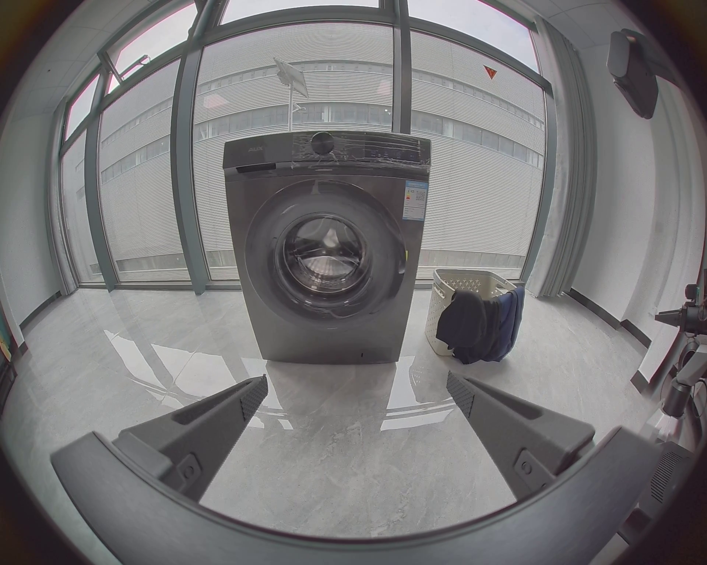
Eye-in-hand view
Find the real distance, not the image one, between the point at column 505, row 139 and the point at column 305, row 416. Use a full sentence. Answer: From the point at column 505, row 139 to the point at column 305, row 416 it is 83.6 in.
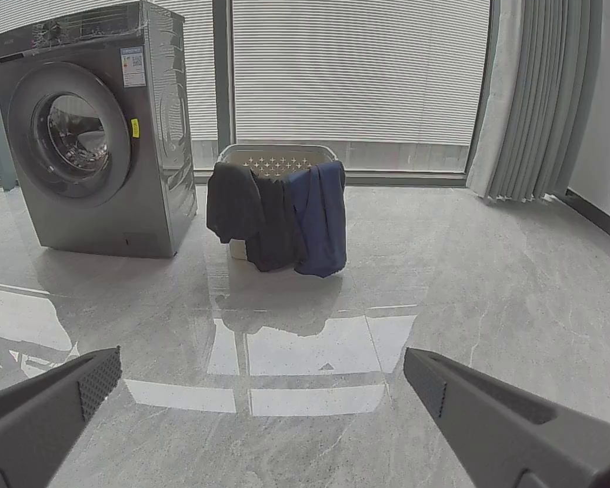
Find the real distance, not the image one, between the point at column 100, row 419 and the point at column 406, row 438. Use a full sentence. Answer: From the point at column 100, row 419 to the point at column 406, row 438 it is 25.2 in.
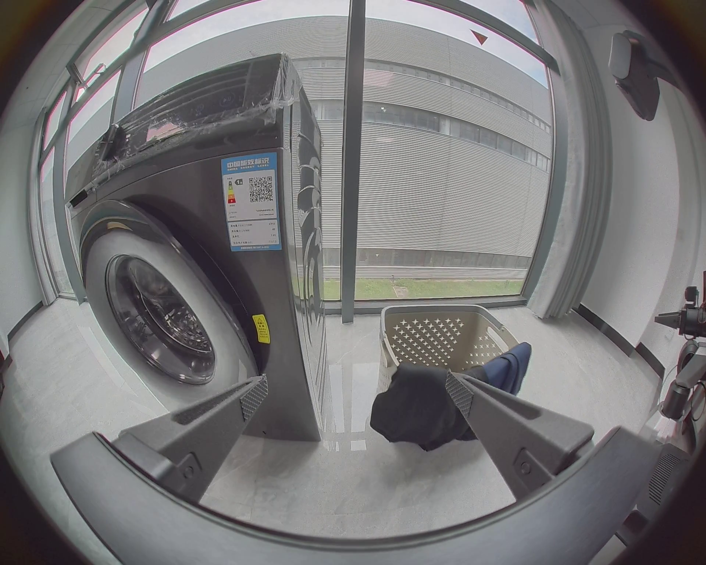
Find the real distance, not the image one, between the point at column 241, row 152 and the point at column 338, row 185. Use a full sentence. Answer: From the point at column 241, row 152 to the point at column 338, row 185 it is 28.3 in.
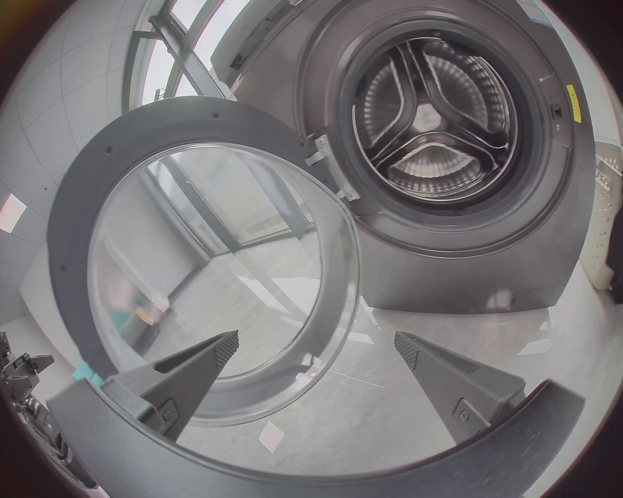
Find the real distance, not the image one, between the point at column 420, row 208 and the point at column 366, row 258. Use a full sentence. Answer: From the point at column 420, row 208 to the point at column 366, row 258 it is 6.6 in.
